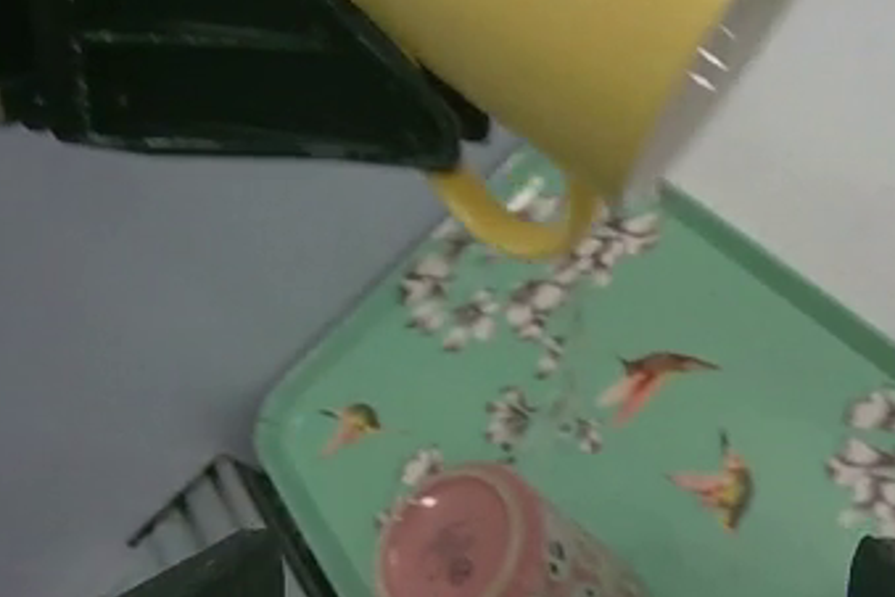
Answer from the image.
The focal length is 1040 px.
Suppose one were moved onto the camera's line of sight to the other, both keeping their distances. Which of the mug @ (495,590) or the yellow handle would be blocked?
Answer: The mug
Which of the yellow handle or the mug would a ball rolled straight from the camera at constant speed hit first, if aimed at each in turn?
Answer: The yellow handle
Which side of the photo, bottom or top, should a crop start from so that the yellow handle disappears before the mug?
Answer: Top
Cutting away the image from the top down, is the mug gone before the yellow handle?
Answer: No
